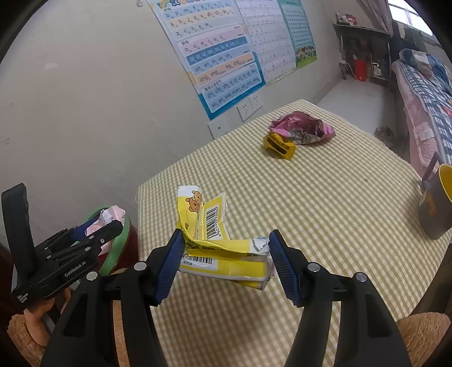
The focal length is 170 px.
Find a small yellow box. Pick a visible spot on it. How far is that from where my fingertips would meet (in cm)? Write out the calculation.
Where the fingertips would meet: pixel (227, 238), depth ≈ 12.9 cm
Small yellow box: pixel (280, 145), depth ≈ 30.8 cm
Ahead = object depth - fingertip depth = 30.8 - 12.9 = 17.9 cm
Right of the fingertips ≈ 10.0 cm
Down from the fingertips ≈ -12.3 cm
Straight-line distance = √(ahead² + right² + down²) = √(17.9² + 10.0² + (-12.3)²) = 23.9 cm
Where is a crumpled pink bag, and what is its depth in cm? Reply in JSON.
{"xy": [302, 129], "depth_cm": 30.7}
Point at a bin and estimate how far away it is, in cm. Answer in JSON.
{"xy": [119, 248], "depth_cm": 29.4}
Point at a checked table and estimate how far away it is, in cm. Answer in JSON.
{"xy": [325, 203], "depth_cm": 23.8}
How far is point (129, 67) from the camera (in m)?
0.380
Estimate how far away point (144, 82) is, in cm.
43.9
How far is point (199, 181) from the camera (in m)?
0.370
